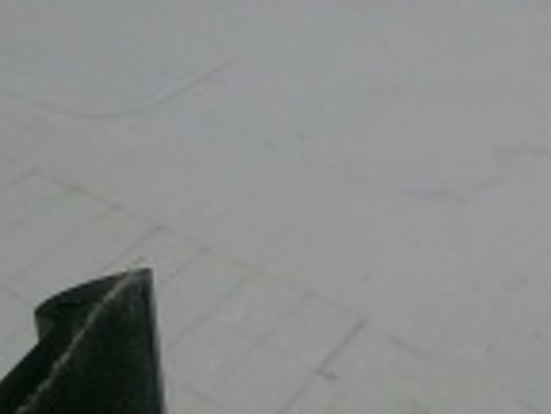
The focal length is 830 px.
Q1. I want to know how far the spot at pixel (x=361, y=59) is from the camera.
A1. Roughly 37 cm.

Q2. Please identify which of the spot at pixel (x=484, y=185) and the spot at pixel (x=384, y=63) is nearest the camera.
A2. I'd say the spot at pixel (x=484, y=185).

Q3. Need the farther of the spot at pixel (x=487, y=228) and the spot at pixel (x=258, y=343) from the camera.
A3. The spot at pixel (x=487, y=228), I'd say.

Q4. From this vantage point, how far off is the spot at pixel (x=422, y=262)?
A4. Depth: 26 cm.

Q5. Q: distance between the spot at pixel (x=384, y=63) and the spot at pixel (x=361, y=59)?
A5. That's roughly 1 cm.

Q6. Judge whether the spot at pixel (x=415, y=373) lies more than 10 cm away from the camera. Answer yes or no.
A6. yes

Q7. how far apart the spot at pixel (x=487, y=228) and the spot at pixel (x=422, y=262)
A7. It comes to 3 cm.

